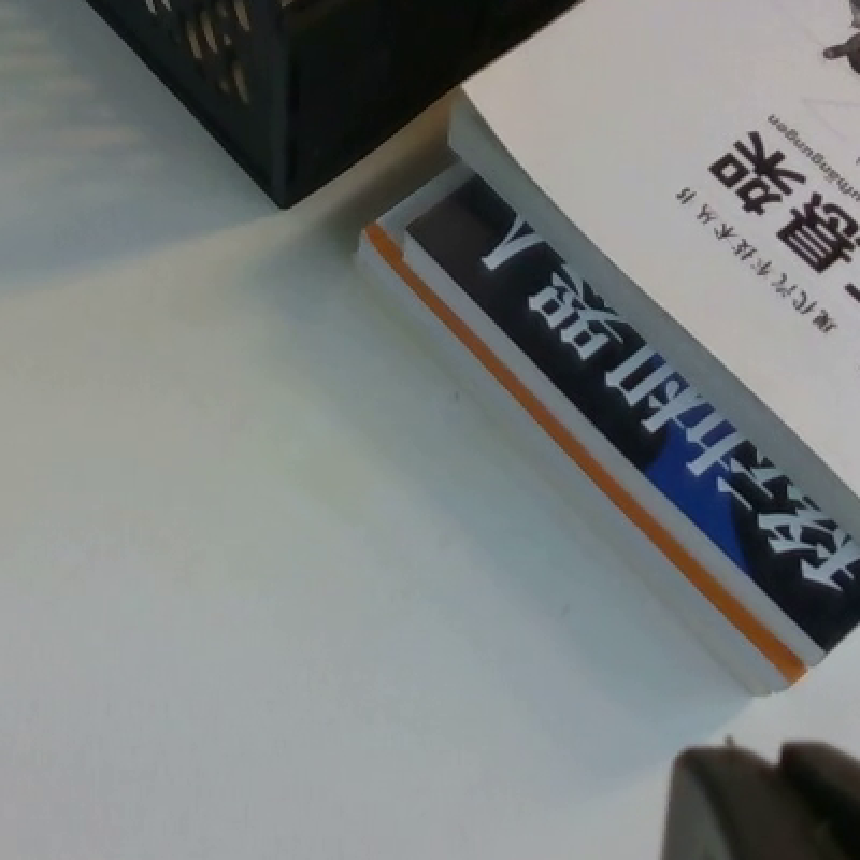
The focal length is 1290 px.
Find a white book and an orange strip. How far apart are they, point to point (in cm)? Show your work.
White book: at (734, 164), depth ≈ 38.1 cm
Orange strip: at (379, 239), depth ≈ 41.8 cm
Offset across the image ≈ 10.0 cm
Depth offset = 41.8 − 38.1 = 3.7 cm
Total distance = √(offset across the image² + depth offset²) = √(10.0² + 3.7²) = 10.7 cm
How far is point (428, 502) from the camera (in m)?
0.421
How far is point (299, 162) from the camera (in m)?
0.434
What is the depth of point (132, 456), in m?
0.431
